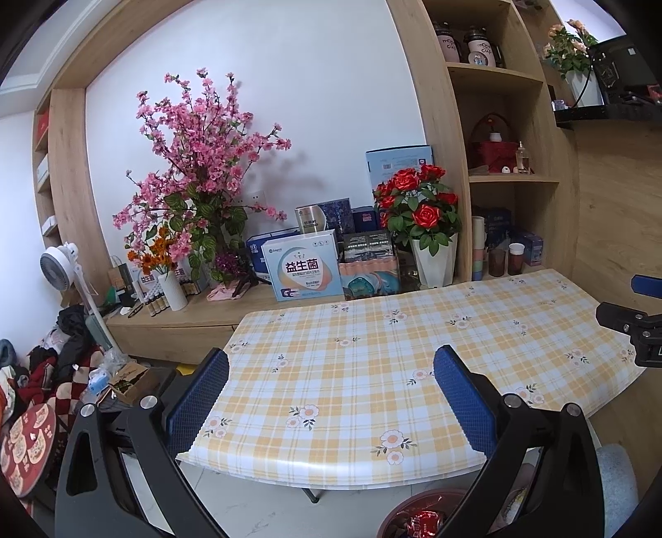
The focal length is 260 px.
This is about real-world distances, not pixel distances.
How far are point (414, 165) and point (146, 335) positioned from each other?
1532 mm

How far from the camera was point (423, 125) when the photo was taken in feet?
2.96

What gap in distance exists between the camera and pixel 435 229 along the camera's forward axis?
2.404 feet

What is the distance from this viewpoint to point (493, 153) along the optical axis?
762 mm

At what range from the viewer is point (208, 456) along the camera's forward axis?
14.43 inches

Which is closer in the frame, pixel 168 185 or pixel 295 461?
pixel 295 461

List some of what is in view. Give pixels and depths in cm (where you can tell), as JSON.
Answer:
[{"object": "fan", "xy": [62, 265]}, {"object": "red wrapper", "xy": [424, 524]}, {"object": "bin", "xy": [397, 511]}, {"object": "cardboard box", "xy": [133, 381], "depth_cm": 73.8}]

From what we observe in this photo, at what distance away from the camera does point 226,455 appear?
1.199 ft

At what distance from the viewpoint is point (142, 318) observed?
1.11m

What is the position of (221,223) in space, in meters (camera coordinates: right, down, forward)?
(-0.515, -0.247, 1.131)

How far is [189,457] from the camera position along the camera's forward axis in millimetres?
370

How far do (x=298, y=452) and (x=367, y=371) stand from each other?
0.23 metres

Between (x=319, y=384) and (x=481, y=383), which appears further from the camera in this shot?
(x=319, y=384)

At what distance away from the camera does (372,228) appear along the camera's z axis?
101.5cm

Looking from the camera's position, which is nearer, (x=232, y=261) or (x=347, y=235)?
(x=347, y=235)

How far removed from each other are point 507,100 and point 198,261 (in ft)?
5.32

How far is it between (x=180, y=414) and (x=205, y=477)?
107.7 centimetres

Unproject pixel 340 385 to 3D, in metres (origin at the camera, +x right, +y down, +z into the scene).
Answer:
(0.023, 0.233, 0.506)
